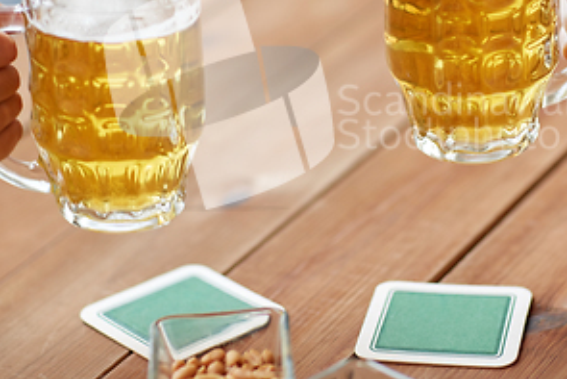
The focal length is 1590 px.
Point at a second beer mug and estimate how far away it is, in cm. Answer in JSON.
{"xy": [475, 0], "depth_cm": 78.2}
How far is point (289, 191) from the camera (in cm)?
99.1
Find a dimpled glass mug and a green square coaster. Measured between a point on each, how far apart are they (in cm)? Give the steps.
Dimpled glass mug: pixel (108, 72), depth ≈ 76.1 cm
Green square coaster: pixel (168, 301), depth ≈ 89.4 cm
Difference across the image ≈ 12.7 cm
Depth difference = 89.4 - 76.1 = 13.3 cm
Straight-line distance = √(difference across the image² + depth difference²) = √(12.7² + 13.3²) = 18.4 cm
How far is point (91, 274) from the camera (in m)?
0.923
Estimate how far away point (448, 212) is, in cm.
95.7
